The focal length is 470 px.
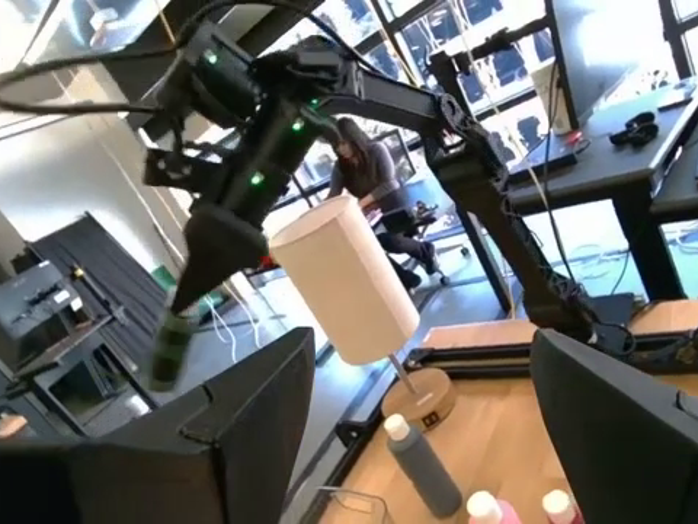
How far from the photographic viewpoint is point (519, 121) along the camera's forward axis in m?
3.266

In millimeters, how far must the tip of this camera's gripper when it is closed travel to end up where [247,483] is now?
52

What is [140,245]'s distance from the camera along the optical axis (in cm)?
548.6

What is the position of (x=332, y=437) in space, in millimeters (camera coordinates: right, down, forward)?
(-85, 936, 2511)

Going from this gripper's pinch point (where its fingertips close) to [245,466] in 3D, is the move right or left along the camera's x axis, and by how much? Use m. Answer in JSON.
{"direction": "left", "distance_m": 0.032}

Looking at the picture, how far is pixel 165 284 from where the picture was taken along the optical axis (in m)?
5.570

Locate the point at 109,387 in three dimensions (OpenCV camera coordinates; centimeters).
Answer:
(-224.7, 118.8, 455.2)

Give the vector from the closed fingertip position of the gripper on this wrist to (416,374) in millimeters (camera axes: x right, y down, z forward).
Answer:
(117, 201, 809)

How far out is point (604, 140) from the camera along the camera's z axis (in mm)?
1170

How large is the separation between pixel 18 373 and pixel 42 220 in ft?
7.937

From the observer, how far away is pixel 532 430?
69.3cm

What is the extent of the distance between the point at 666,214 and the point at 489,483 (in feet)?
2.187

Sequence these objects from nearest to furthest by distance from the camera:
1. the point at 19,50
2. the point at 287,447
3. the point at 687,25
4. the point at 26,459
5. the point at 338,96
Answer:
the point at 26,459 → the point at 287,447 → the point at 338,96 → the point at 687,25 → the point at 19,50

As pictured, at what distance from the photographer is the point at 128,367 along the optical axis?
3.581 metres

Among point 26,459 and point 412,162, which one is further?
point 412,162

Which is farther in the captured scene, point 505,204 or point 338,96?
point 505,204

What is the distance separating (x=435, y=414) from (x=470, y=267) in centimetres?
267.6

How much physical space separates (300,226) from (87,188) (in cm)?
526.8

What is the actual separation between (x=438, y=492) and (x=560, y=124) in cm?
111.8

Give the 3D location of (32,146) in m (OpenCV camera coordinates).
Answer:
(-3.162, -1.160, 4.900)

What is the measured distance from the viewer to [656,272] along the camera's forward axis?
1.014m

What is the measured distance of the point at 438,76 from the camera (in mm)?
1179

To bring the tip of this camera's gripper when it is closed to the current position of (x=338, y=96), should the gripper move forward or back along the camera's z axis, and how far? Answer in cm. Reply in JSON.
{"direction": "forward", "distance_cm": 33.5}

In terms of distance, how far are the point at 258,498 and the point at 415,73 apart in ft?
12.102

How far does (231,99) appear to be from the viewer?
388mm

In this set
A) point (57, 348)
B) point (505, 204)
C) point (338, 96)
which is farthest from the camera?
point (57, 348)
